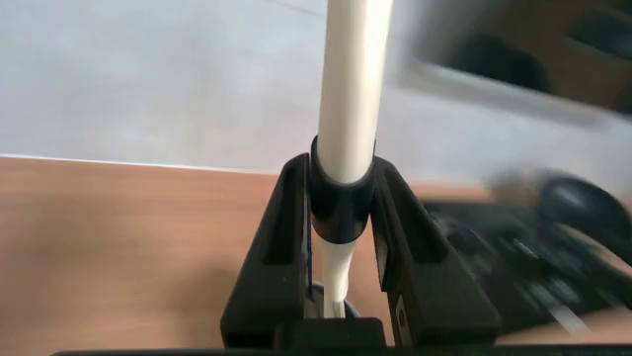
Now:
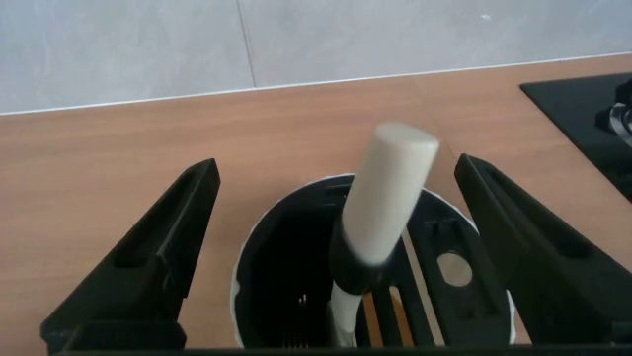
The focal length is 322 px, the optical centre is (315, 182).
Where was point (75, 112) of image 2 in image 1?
out of view
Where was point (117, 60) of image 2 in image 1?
[53, 119]
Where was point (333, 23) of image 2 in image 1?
[261, 128]
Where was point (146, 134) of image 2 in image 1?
[80, 198]
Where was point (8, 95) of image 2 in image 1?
out of view
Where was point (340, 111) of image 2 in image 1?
[258, 196]
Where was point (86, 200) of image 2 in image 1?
[17, 265]
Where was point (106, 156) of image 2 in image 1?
[35, 218]
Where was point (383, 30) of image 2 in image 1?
[297, 139]
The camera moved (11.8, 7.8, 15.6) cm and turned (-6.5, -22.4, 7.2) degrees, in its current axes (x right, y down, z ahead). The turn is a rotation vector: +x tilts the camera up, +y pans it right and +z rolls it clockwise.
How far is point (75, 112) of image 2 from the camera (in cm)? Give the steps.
Same point in image 1: out of view, so can't triangulate
Depth by eye ≈ 60.3 cm
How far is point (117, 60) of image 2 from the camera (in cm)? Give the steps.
Same point in image 1: (53, 119)
Lens distortion: small
With the camera's turn undone = (53, 119) rotated by (6.5, 22.4, -7.2) degrees = (209, 117)
Disparity in x = 209 - 117 = 92 px
Pixels from centre = 209 - 315 = -106 px
Depth = (focal length * move right - pixels from centre * move ahead) / disparity = (322 * 11.8 - (-106) * 15.6) / 92 = (3799.6 - (-1653.6)) / 92 = 5453.2 / 92 = 59.3 cm
